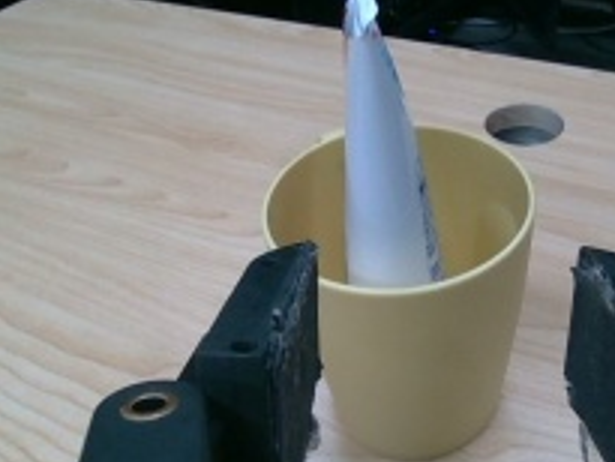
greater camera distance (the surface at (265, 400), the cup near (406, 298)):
cup near (406, 298)
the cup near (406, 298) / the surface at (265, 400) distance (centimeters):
10.5
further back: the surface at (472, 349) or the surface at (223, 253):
surface at (223, 253)
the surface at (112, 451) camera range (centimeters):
6.3
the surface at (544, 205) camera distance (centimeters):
34.2
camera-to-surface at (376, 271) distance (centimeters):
19.3
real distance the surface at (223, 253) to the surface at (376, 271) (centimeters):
17.5
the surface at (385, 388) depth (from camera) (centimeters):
20.6
